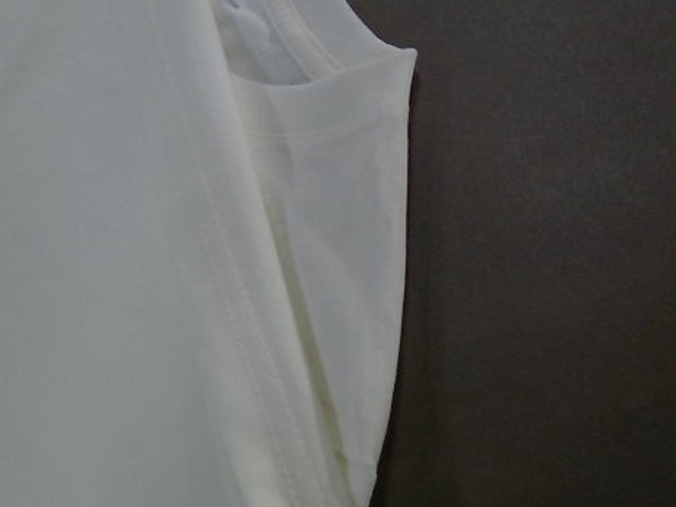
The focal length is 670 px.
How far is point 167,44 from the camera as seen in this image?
283 millimetres

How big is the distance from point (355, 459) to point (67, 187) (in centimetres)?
16.3

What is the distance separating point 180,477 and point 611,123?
165 millimetres

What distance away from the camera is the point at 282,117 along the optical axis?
0.802ft

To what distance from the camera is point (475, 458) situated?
0.173m

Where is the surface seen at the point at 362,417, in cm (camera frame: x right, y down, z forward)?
(0.7, 4.6, 18.7)

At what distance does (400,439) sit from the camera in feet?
0.598

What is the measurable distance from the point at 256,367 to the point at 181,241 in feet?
0.189

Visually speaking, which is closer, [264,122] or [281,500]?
[281,500]

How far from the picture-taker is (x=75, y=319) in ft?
0.779

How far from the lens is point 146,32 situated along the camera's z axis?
0.955ft

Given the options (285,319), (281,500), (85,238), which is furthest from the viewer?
(85,238)

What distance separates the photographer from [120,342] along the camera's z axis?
227mm

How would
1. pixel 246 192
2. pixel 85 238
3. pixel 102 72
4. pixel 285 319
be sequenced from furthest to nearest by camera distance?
pixel 102 72 > pixel 85 238 > pixel 246 192 > pixel 285 319

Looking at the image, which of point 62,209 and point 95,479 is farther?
point 62,209

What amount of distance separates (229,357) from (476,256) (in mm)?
78

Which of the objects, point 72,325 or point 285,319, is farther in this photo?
point 72,325

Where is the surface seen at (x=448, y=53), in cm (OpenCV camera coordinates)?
(3.8, -6.8, 23.3)

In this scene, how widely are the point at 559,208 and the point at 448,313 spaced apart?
44 millimetres

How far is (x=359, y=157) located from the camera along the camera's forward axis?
0.225m

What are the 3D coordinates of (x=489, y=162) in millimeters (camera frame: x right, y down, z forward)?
(47, -28, 210)

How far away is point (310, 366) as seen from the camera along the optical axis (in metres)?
0.200

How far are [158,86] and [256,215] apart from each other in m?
0.087
